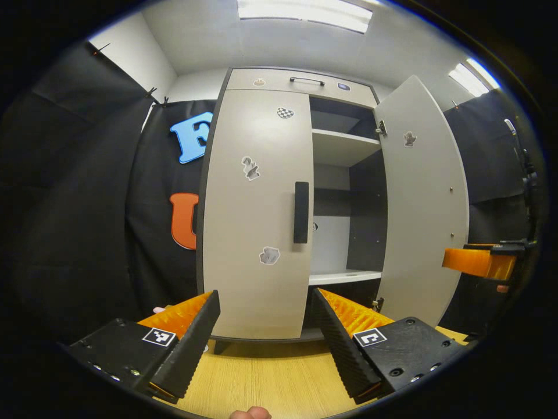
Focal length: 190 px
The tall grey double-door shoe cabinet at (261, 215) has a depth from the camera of 0.405 m.
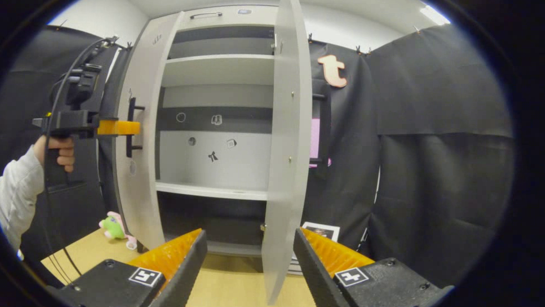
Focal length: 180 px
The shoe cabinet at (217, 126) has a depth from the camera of 0.693 m.
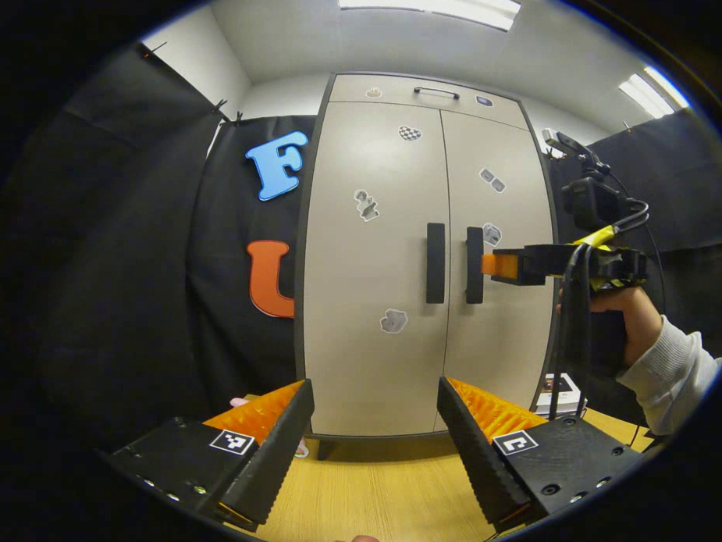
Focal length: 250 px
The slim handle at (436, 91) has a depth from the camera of 0.427 m.
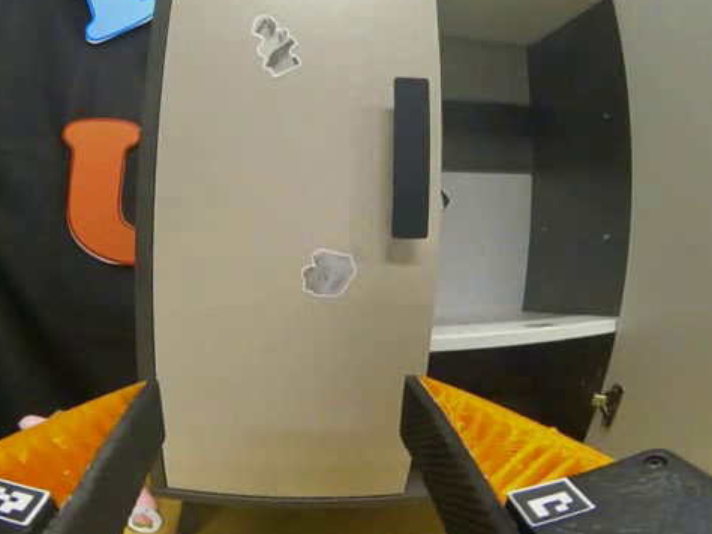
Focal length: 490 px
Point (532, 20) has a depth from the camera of 0.536 m.
